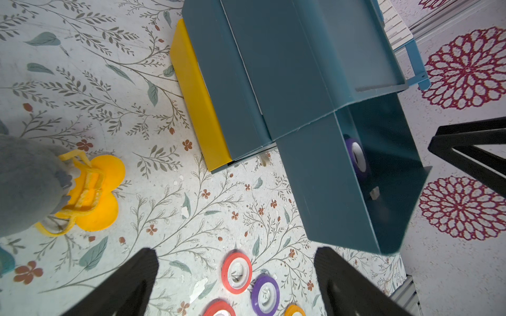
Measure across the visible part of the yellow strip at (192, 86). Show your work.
Physical size ≈ 19.6 cm
Edges: (175, 33), (220, 166)
Size in pixels = √((220 - 175)² + (166 - 33)²) = 140 px
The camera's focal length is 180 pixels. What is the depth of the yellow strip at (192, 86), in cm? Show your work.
Depth = focal length × physical size / size in pixels = 180 × 19.6 / 140 = 25.2 cm
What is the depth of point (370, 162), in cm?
26.9
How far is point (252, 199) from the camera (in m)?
0.32
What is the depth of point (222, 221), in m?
0.28
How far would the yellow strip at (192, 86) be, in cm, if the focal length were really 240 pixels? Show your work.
Depth = focal length × physical size / size in pixels = 240 × 19.6 / 140 = 33.6 cm
